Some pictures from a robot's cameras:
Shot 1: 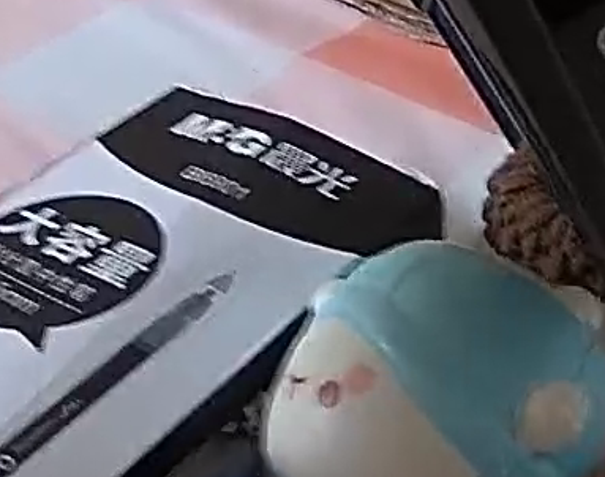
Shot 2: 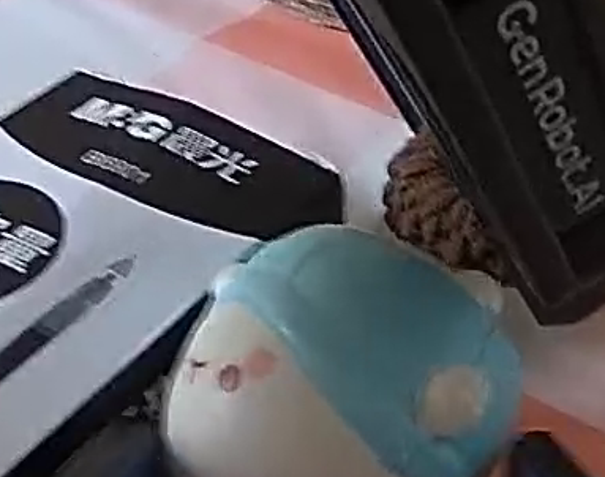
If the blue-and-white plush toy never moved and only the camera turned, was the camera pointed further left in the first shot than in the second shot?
yes
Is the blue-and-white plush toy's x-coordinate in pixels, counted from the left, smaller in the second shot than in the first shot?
yes
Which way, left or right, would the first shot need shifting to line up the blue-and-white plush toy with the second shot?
left
